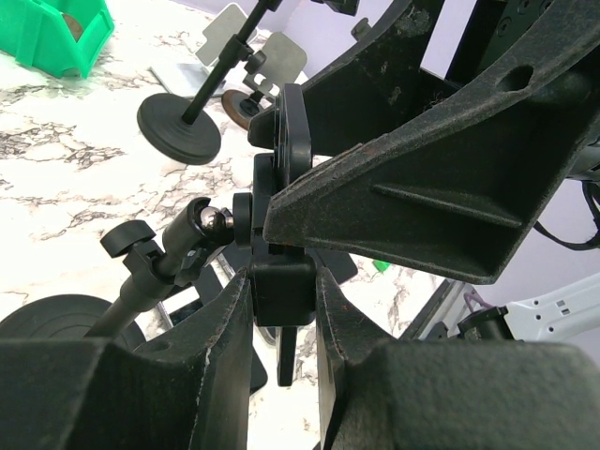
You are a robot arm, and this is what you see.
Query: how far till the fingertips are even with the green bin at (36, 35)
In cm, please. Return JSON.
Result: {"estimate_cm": 30.0}
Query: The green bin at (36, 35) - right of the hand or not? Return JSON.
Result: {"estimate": false}
